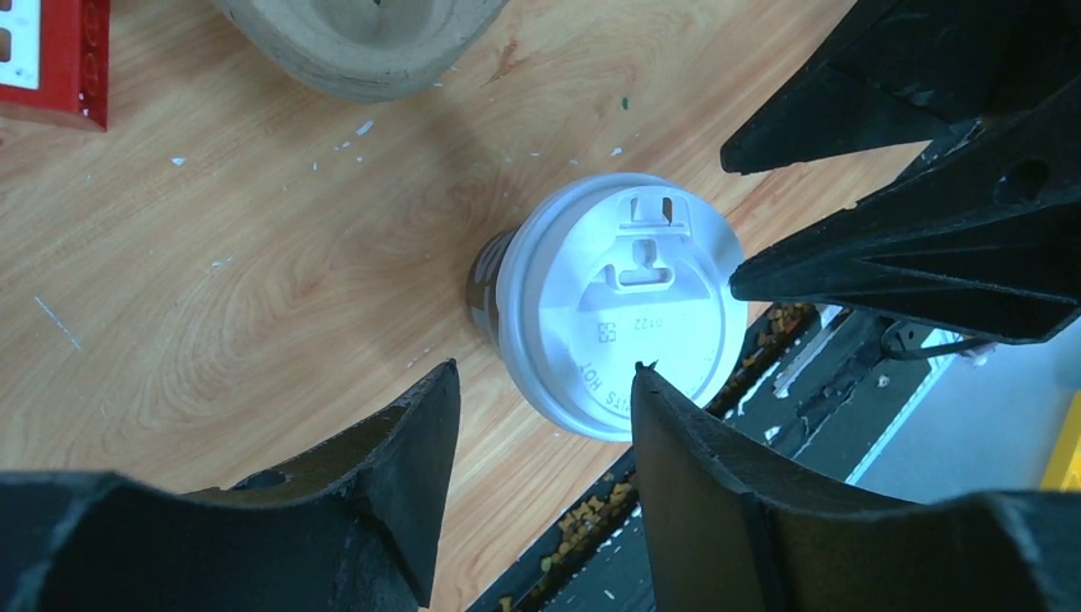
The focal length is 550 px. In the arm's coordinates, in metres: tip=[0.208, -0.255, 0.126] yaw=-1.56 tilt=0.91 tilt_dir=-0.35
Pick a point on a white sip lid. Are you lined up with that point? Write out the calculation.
White sip lid: pixel (625, 254)
Where the gripper would land, going straight down: (520, 366)
Offset right in the image ≈ 0.031 m
Offset up in the image ≈ 0.034 m
Image right, in the arm's axes = (cos(yaw), sin(yaw)) = (cos(-1.56), sin(-1.56)) = (0.011, -1.000)
Image up, in the arm's axes = (-sin(yaw), cos(yaw)) = (1.000, 0.011)
Move = offset right × image right + offset up × image up = 0.031 × (0.011, -1.000) + 0.034 × (1.000, 0.011) = (0.034, -0.031) m
Target = tip + move = (0.208, -0.255) + (0.034, -0.031) = (0.242, -0.286) m
Distance to move = √(0.034² + (-0.031)²) = 0.046 m
Lined up (within 0.02 m)? 0.046 ≥ 0.02, so no
